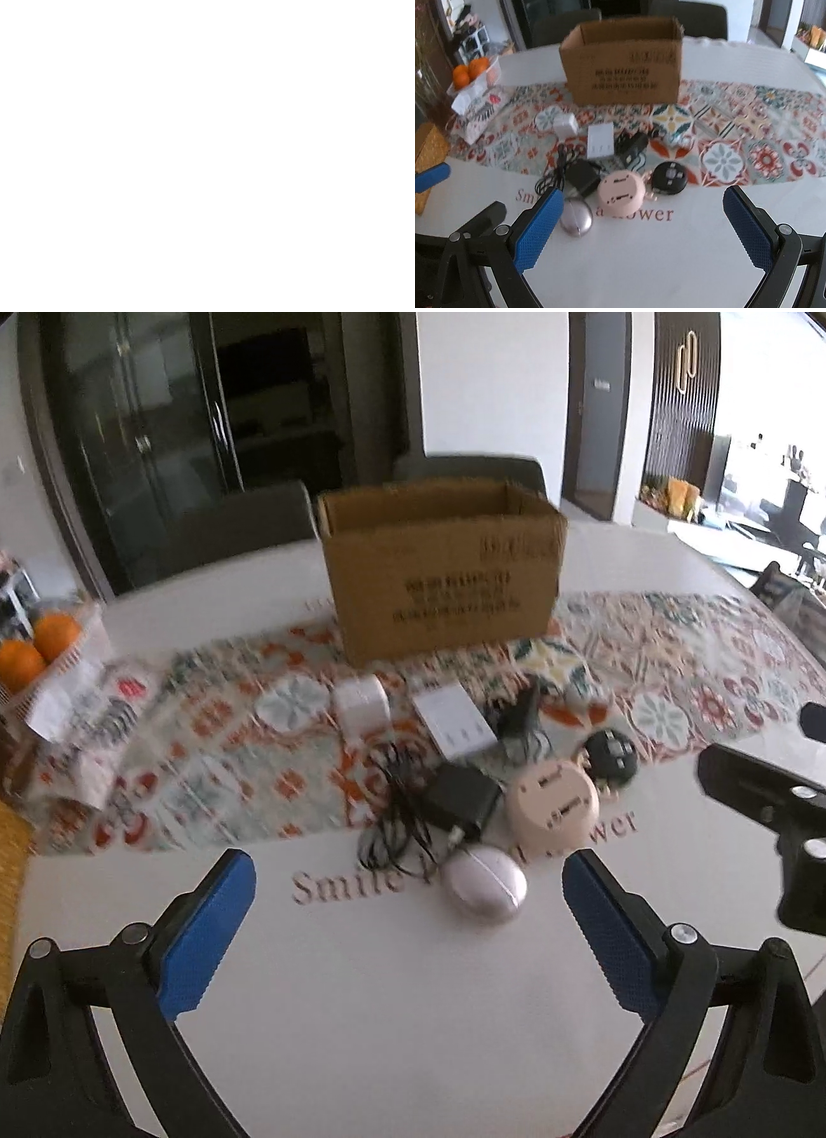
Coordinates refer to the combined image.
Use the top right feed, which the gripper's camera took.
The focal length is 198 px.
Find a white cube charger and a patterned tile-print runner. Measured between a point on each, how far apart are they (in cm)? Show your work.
White cube charger: at (565, 124), depth ≈ 35.1 cm
Patterned tile-print runner: at (751, 142), depth ≈ 35.2 cm
Gap across the image ≈ 36.3 cm
Depth gap = 35.2 − 35.1 = 0.1 cm
Distance = √(gap across the image² + depth gap²) = √(36.3² + 0.1²) = 36.3 cm
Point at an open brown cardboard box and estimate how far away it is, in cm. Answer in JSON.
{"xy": [622, 62], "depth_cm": 34.4}
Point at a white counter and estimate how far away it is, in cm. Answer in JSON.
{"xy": [646, 260], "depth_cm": 23.1}
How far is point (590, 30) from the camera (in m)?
0.426
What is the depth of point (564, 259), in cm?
23.0
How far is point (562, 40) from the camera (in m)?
0.759
